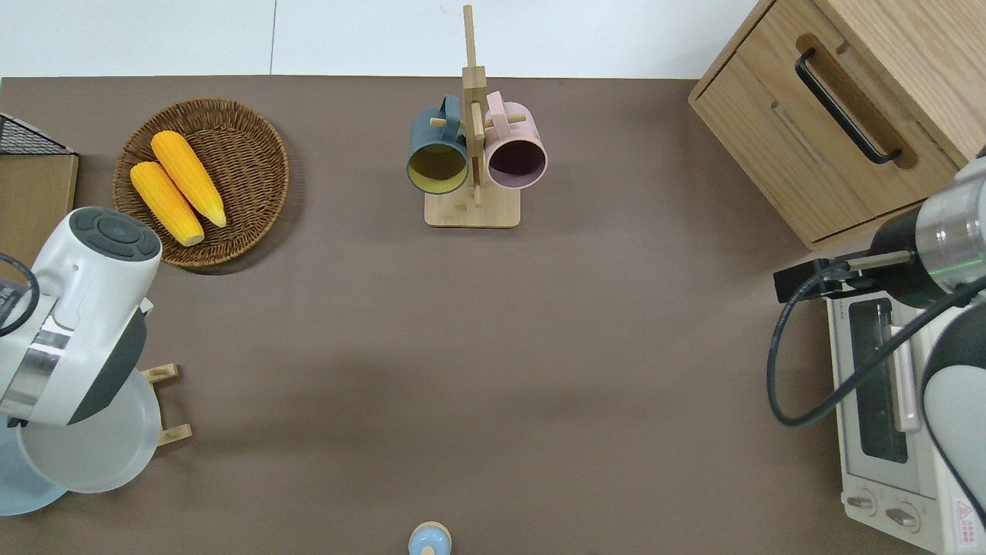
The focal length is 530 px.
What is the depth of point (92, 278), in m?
0.43
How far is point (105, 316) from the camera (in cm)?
42.8
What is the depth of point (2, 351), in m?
0.38
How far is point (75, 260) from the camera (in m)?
0.43
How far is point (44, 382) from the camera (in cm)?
39.5
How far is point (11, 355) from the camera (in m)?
0.38
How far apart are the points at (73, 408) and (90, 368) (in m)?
0.03
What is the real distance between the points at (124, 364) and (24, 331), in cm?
7.0
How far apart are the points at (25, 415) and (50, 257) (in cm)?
12.5
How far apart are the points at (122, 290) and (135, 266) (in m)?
0.02
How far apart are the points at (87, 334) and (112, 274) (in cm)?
5.2
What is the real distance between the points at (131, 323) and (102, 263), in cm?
5.7
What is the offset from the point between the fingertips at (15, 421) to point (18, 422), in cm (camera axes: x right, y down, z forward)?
0.9, 0.0, -0.6
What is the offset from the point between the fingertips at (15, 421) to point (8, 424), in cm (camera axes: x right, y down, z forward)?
0.5, 0.0, -1.4
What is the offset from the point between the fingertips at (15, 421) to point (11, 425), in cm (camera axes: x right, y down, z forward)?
0.7, 0.2, -1.3
